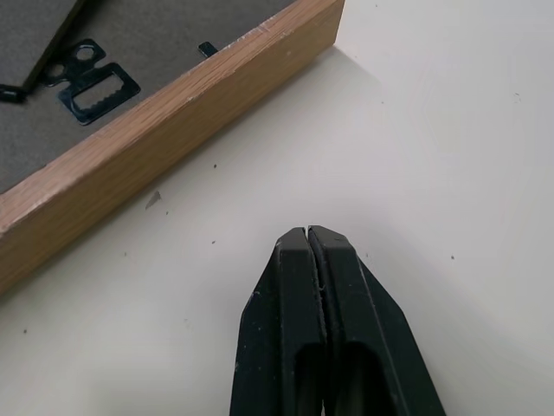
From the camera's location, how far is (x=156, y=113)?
0.322 feet

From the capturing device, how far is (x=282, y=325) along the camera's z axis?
61mm

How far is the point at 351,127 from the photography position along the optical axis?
0.435 feet

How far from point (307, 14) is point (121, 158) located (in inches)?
3.07

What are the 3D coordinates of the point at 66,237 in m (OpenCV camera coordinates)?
(-0.061, 0.009, 0.101)

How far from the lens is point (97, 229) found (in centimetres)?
11.2

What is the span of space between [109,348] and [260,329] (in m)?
0.06

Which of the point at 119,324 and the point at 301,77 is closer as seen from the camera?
the point at 119,324

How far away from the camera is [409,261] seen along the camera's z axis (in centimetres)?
10.9

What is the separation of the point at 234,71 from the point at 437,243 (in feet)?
0.28

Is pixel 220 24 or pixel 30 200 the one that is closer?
pixel 30 200

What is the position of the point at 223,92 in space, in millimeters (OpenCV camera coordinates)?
(-16, -37, 109)

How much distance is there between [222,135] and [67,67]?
5.8cm

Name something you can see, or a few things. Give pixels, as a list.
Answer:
- metal hanger (92, 82)

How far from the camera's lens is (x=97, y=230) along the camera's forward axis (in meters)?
0.11

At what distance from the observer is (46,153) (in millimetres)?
106

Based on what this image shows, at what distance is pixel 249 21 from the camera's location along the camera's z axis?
0.13m
